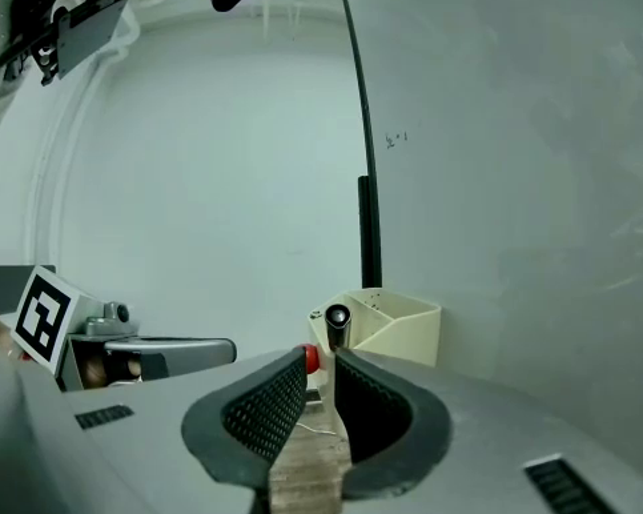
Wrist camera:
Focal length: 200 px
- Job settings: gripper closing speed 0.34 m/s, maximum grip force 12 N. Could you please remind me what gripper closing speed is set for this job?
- The gripper closing speed is set to 0.34 m/s.
- Please identify which of the point at 193,276 and the point at 457,338 is nearest the camera. Reply in plain English.
- Weighing the point at 193,276 against the point at 457,338 for camera distance, the nearer is the point at 457,338.
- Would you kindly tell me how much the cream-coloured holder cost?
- I can't tell its price from the photo.
- Along the viewing direction, how far away is the spot at 404,325? Reply in plain English.
- From the look of it, the spot at 404,325 is 15.2 centimetres from the camera.
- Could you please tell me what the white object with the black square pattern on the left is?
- It looks like a printed fiducial marker, the kind cameras use for tracking.
- Compare the point at 156,204 with the marker at 338,322: which one is closer to the camera? Reply in plain English.
- The nearer to the camera, of the point at 156,204 and the marker at 338,322, is the marker at 338,322.
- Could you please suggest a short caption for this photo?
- Gripper facing a cream holder by a pale wall
- Are the camera and the point at 396,147 more than 50 centimetres apart?
- no
